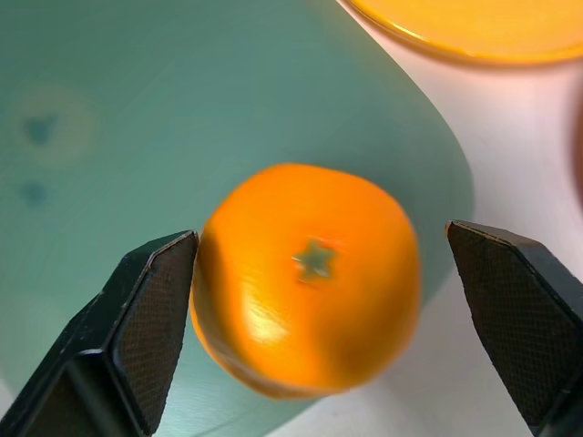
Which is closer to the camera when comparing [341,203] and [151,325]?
[151,325]

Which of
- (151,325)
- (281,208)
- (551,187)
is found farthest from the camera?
(551,187)

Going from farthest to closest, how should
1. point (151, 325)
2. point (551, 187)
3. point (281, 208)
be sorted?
point (551, 187), point (281, 208), point (151, 325)

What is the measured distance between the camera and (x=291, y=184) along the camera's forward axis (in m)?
0.09

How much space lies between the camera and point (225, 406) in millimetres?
120

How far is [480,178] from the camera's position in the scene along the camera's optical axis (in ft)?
0.52

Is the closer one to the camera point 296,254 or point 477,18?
point 296,254

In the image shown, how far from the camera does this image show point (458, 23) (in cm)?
17.7

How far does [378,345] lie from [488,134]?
127mm

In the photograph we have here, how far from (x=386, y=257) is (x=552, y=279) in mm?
34

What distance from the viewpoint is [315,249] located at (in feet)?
0.28

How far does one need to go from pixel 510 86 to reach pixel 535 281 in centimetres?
14.4

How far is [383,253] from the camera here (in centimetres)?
8.8

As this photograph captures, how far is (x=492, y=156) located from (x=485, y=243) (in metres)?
0.10

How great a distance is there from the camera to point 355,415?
0.393 feet

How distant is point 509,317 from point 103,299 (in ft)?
0.26

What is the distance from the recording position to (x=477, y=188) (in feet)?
0.52

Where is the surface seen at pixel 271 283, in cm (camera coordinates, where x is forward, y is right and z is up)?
(8.3, -0.4, -1.5)

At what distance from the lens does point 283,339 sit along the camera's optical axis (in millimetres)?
81

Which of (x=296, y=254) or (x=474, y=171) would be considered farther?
(x=474, y=171)

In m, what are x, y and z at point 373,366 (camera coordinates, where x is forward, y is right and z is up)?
(0.085, 0.021, -0.036)

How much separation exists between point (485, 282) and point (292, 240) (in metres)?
0.05

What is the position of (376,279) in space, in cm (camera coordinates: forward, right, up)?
(8.6, 2.1, -1.5)
